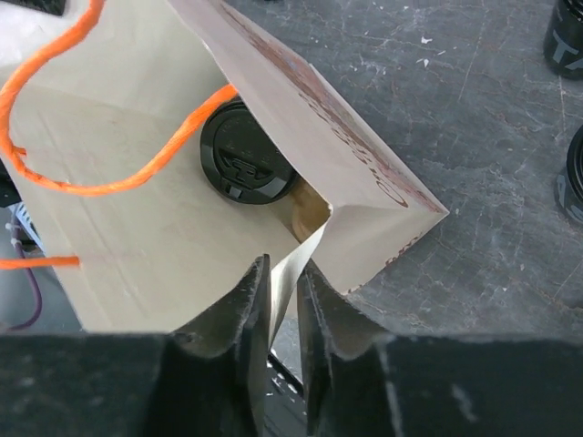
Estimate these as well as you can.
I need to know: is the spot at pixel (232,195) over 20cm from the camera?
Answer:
yes
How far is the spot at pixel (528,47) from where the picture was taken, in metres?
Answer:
Estimated at 0.377m.
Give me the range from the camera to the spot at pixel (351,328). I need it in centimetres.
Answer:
About 8.0cm.
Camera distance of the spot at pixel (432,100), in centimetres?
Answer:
I'd say 39.7cm.
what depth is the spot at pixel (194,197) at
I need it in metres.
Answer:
About 0.302m.
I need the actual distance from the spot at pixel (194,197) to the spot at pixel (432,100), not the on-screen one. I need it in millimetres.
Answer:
Just about 257mm.
